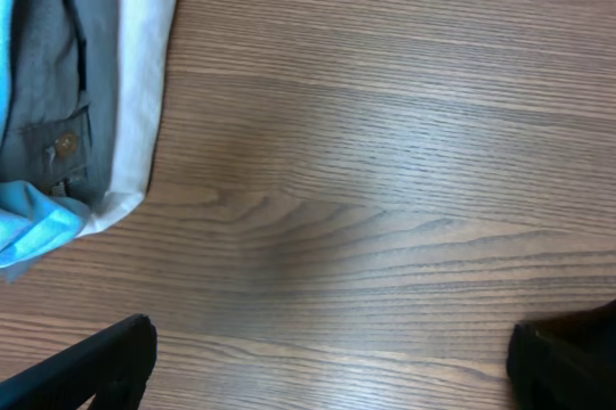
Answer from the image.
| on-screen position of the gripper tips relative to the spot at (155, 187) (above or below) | below |
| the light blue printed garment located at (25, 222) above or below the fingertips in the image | above |
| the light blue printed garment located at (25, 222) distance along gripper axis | 77 millimetres |
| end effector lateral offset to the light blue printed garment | 141 millimetres left |
